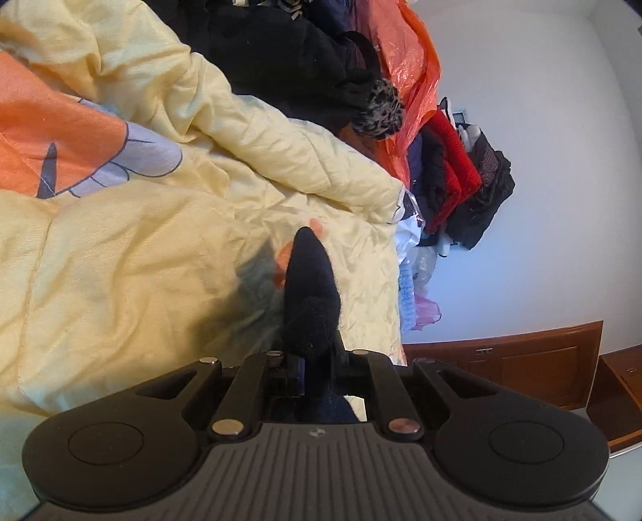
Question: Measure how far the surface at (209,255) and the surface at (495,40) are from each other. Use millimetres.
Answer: 2717 mm

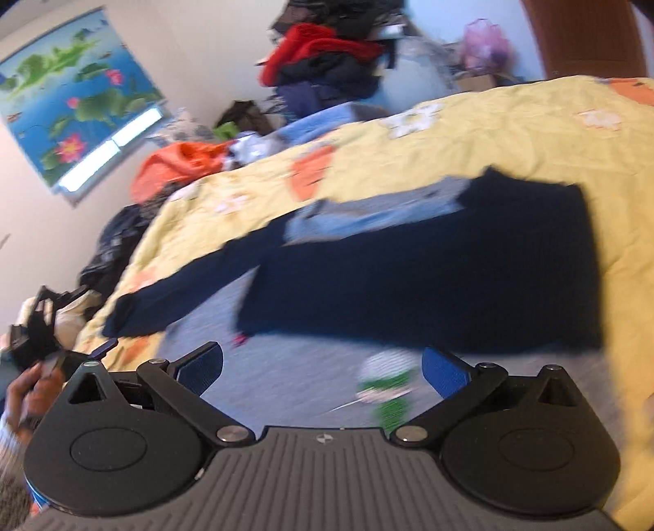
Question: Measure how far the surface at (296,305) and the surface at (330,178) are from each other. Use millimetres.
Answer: 237 mm

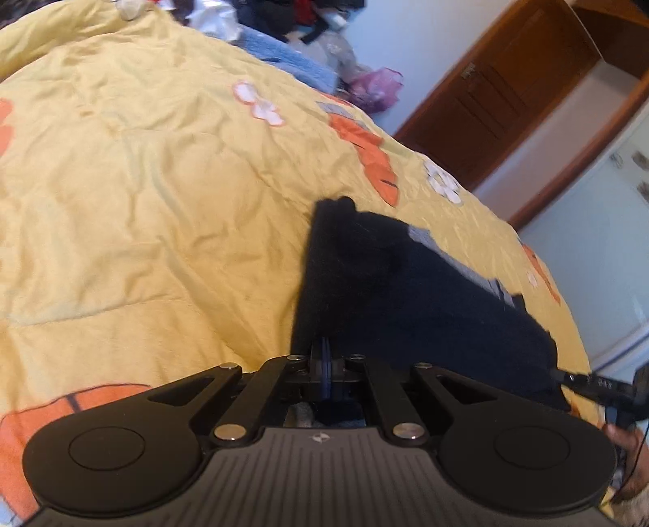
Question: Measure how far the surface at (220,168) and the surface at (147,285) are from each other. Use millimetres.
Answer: 102 mm

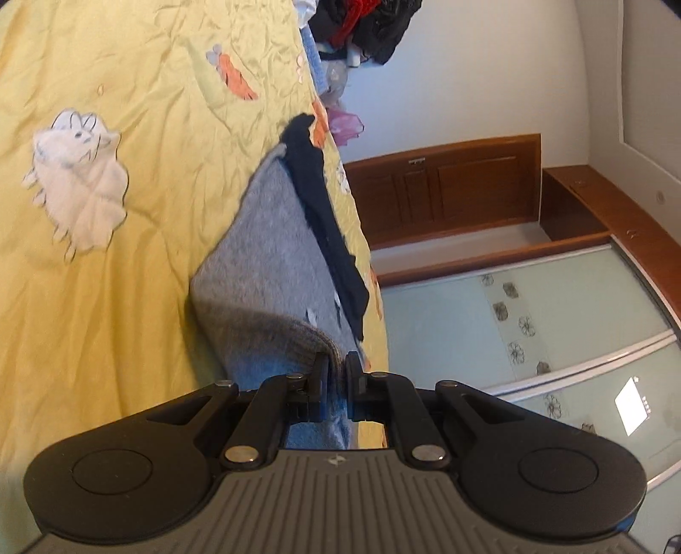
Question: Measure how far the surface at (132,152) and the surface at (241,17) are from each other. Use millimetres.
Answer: 317 mm

